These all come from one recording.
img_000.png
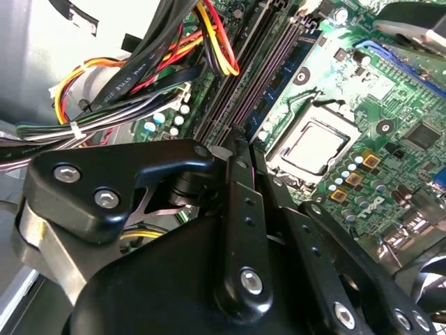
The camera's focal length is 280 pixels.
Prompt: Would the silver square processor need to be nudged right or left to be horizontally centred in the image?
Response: Left

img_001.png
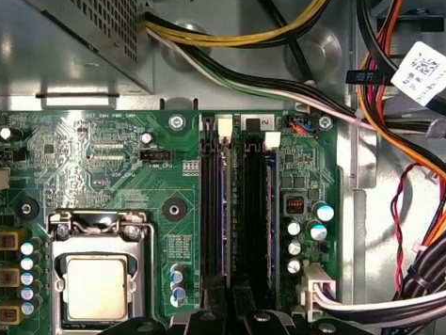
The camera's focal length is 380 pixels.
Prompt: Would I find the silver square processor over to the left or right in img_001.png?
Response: Left

